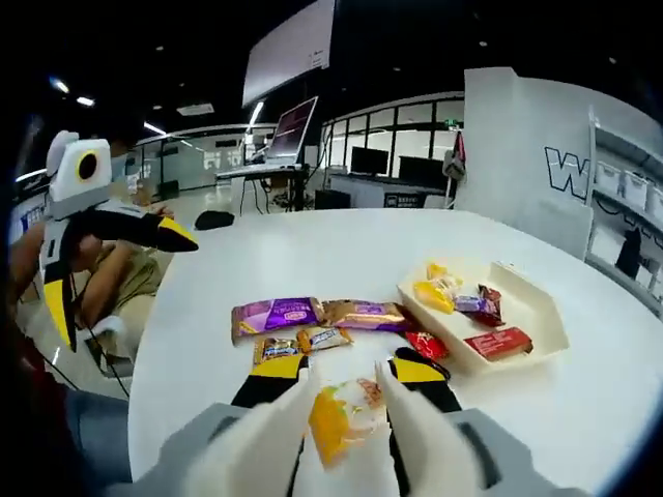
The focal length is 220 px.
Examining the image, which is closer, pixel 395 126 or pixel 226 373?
pixel 226 373

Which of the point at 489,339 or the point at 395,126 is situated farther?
the point at 395,126

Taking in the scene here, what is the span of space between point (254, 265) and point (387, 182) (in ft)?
7.17

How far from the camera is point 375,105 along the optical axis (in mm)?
3812

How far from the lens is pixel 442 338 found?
0.15 metres

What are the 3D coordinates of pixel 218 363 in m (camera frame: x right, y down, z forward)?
(-0.099, 0.081, 0.137)

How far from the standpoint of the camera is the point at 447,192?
239.2 centimetres

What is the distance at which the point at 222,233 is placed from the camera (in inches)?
16.11

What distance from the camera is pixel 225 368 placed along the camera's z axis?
0.443ft

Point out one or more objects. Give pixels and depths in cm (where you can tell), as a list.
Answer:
- purple bar [276, 313]: 18.0 cm
- red packet [424, 344]: 15.5 cm
- cream tray [542, 309]
- orange-yellow snack packet [337, 416]: 10.1 cm

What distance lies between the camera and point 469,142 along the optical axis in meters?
2.04

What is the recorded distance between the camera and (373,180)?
231.4cm

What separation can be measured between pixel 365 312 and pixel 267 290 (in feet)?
0.39

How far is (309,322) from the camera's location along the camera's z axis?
182mm

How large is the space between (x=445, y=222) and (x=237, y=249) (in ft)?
2.05

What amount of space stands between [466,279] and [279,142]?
81.5 cm

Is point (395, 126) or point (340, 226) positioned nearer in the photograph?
point (340, 226)

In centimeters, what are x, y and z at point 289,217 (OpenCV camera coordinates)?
(-14.0, -10.9, 53.9)
